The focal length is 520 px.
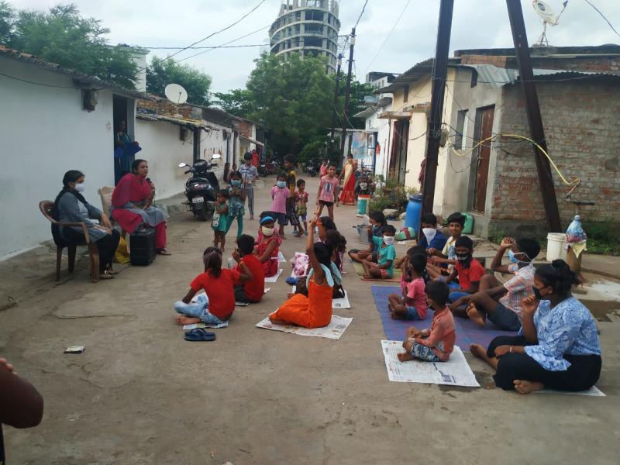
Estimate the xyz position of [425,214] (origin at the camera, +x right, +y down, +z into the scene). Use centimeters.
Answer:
(183, -29, 824)

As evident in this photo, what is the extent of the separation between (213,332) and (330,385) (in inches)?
59.3

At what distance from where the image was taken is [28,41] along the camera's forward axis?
2086 centimetres

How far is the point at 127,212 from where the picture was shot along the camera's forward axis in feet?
26.1

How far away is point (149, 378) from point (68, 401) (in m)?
0.61

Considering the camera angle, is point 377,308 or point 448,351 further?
point 377,308

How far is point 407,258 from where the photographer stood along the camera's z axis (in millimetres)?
6152

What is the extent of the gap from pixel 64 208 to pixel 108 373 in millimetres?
3322

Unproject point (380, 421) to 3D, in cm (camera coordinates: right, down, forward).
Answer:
(48, 127, 349)

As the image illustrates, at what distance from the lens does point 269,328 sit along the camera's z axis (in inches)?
209

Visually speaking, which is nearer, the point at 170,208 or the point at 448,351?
the point at 448,351

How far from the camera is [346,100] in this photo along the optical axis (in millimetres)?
25875

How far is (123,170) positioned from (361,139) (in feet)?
57.8

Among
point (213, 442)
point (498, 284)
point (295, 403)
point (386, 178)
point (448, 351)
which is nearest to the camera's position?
point (213, 442)

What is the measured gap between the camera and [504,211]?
959cm

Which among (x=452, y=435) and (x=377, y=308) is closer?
(x=452, y=435)

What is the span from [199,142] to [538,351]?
1855 cm

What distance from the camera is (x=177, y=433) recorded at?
3270mm

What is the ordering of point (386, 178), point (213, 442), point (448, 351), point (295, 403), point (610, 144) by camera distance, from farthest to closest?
point (386, 178) > point (610, 144) > point (448, 351) > point (295, 403) > point (213, 442)

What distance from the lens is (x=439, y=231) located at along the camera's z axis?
792 centimetres

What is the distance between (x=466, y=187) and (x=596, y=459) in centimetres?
877

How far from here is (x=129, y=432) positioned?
10.7ft

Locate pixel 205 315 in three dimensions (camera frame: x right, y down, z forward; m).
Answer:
(-1.07, 0.84, 5.33)
